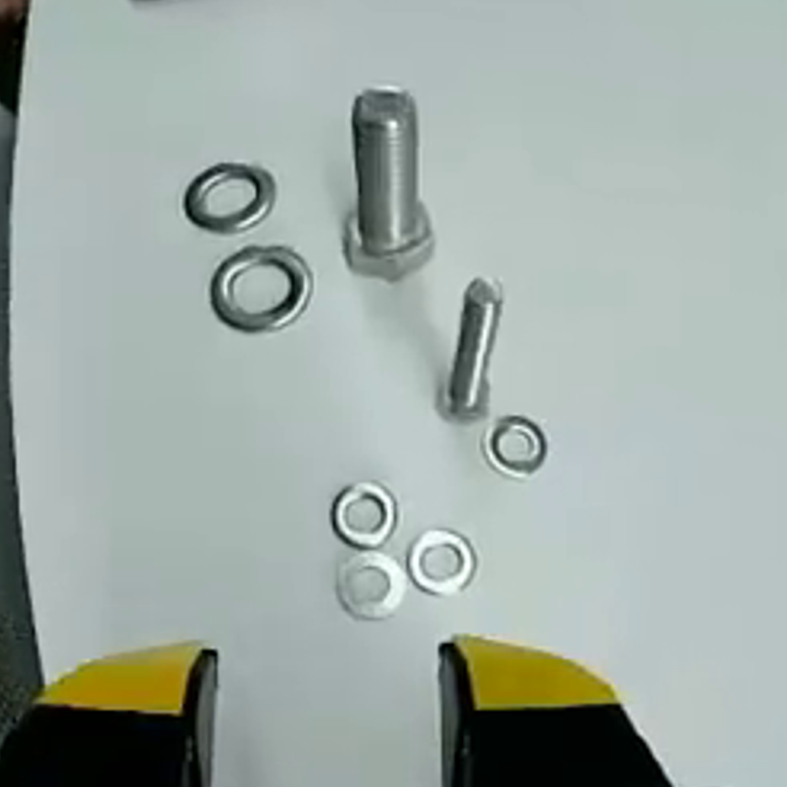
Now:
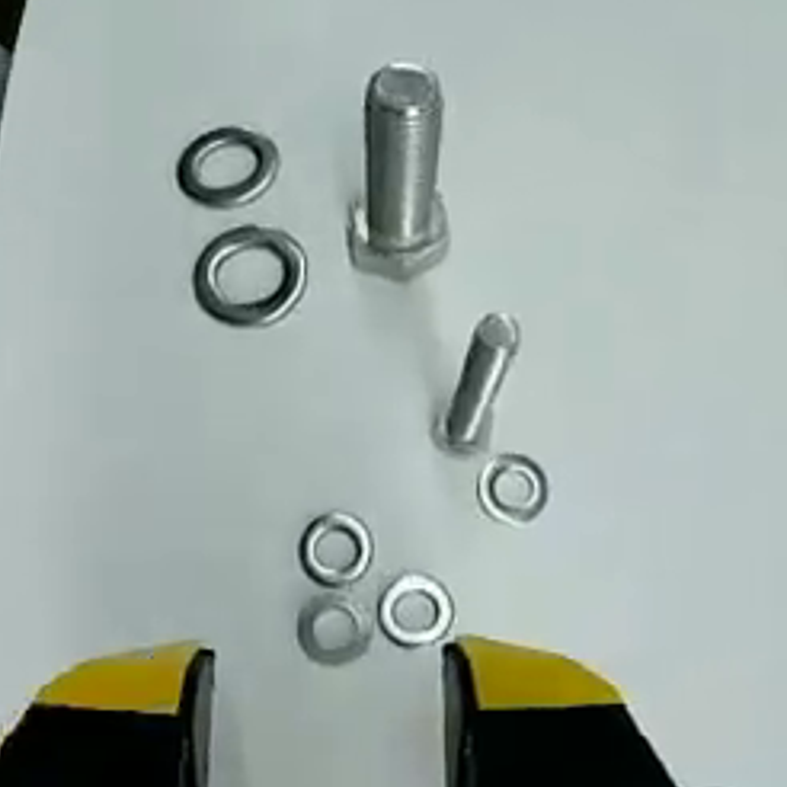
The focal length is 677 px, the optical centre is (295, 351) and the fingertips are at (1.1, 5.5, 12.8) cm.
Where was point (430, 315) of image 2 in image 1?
[424, 306]
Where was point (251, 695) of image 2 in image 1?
[263, 681]
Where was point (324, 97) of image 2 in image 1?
[312, 130]
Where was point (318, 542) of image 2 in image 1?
[347, 509]
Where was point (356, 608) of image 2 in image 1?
[387, 564]
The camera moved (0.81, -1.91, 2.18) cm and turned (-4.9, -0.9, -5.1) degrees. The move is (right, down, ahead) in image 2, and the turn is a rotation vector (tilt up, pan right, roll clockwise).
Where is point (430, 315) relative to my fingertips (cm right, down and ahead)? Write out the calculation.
In image 1: (424, 306)
Lens distortion: small
With the camera's turn undone = (424, 306) rotated by (4.9, 0.9, 5.1) degrees = (442, 260)
Disparity in y = 260 − 315 = -55 px
Pixels from centre = 260 − 351 = -91 px
Depth = (focal length × move down − pixels from centre × move ahead) ÷ disparity = (677 × (-1.91) − (-91) × 2.18) ÷ (-55) = (-1293.07 − (-198.38)) ÷ (-55) = -1094.69 ÷ (-55) = 19.9 cm
Right of the camera = (x − centre x) × depth ÷ focal length = (430 − 295) × 19.9 ÷ 677 = 4.0 cm
Down from the camera = (y − centre y) × depth ÷ focal length = (315 − 351) × 19.9 ÷ 677 = -1.1 cm
Offset = (right, down, depth) − fingertips = (4.0, -1.1, 19.9) − (1.1, 5.5, 12.8) = (2.9, -6.6, 7.1) cm
Would the fingertips close on that exact spot? no
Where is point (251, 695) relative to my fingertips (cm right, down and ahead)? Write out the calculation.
In image 1: (263, 681)
Lens distortion: too large to triangulate
Depth ≈ 15.7 cm
Right of the camera ≈ -1.1 cm
Down from the camera ≈ 8.8 cm
Offset = (right, down, depth) − fingertips = (-1.1, 8.8, 15.7) − (1.1, 5.5, 12.8) = (-2.2, 3.3, 2.9) cm
Would the fingertips close on that exact spot? no
